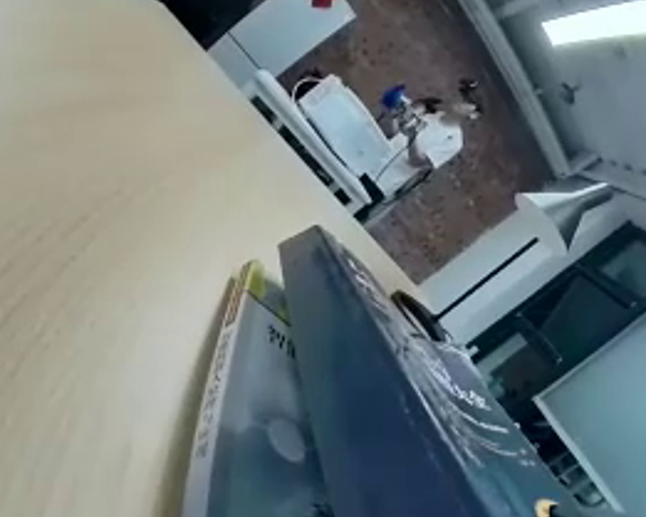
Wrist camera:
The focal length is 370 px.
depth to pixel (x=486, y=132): 3.67 m
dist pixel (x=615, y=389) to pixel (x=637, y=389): 0.16 m
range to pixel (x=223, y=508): 0.11 m
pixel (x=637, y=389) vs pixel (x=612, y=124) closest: pixel (x=637, y=389)
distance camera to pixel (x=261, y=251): 0.36 m
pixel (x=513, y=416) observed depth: 2.43 m
